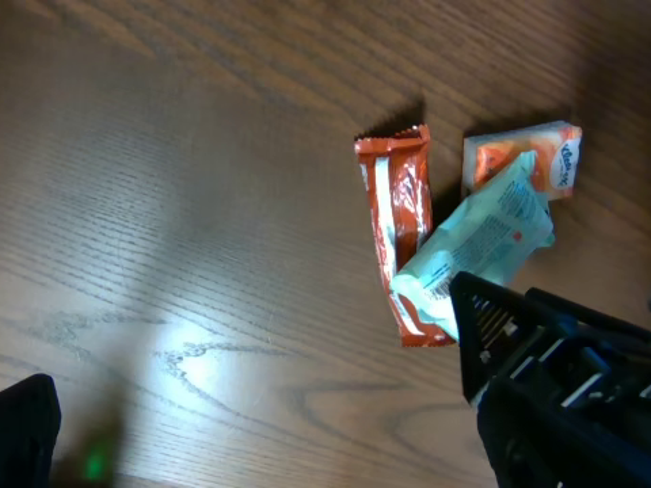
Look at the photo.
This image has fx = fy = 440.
Which way must you shift to be aligned with the packet @ 483,243: left or right?
A) left
B) right
B)

Estimate how much forward motion is left before the fingertips draw level with the packet @ 483,243.
A) 78.2 cm
B) 18.9 cm
C) 38.5 cm
D) 9.3 cm
B)

